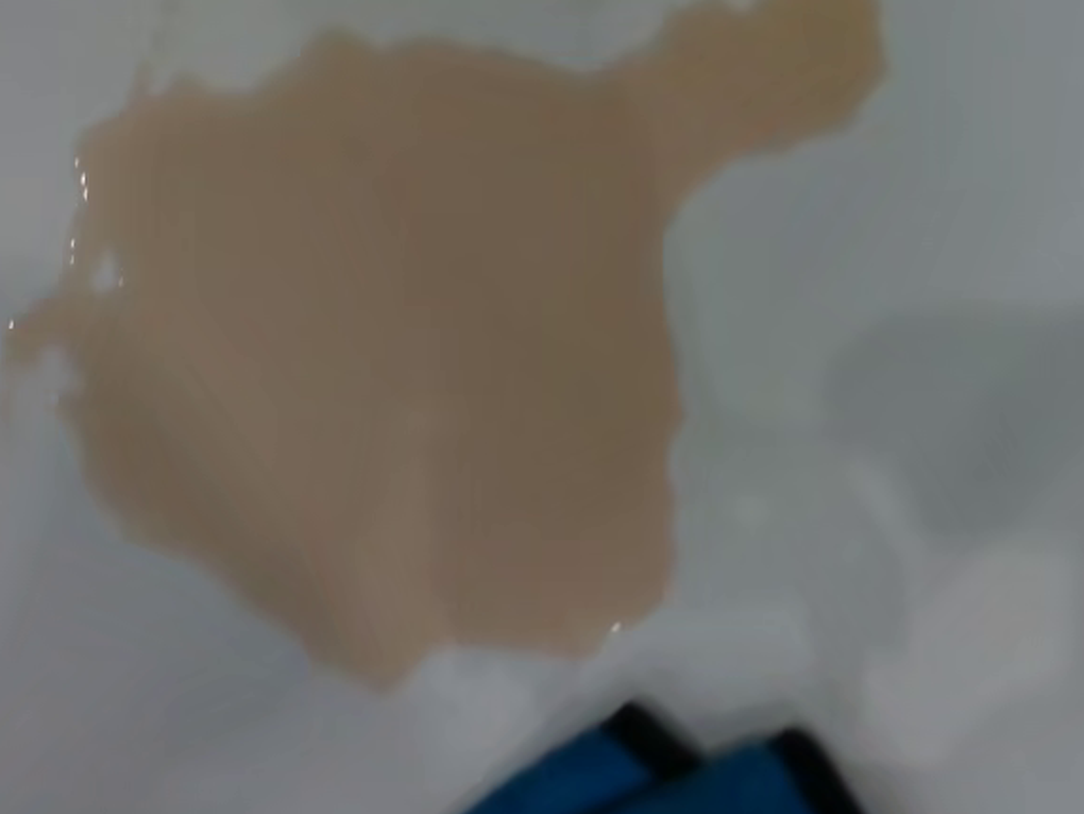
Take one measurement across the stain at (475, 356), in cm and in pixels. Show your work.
Physical span ≈ 13.3 cm
Endpoints: (415, 45), (533, 649)
Span in pixels = √((533 - 415)² + (649 - 45)²) = 615 px
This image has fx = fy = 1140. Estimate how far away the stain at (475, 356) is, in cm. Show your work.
Distance from the camera = focal length · physical span / span in pixels = 1140 · 13.3 / 615 = 24.7 cm
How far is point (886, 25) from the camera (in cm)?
25.9
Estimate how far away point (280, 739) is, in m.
0.23
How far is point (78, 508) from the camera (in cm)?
23.7
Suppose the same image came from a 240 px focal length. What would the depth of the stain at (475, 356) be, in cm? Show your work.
Distance from the camera = focal length · physical span / span in pixels = 240 · 13.3 / 615 = 5.2 cm
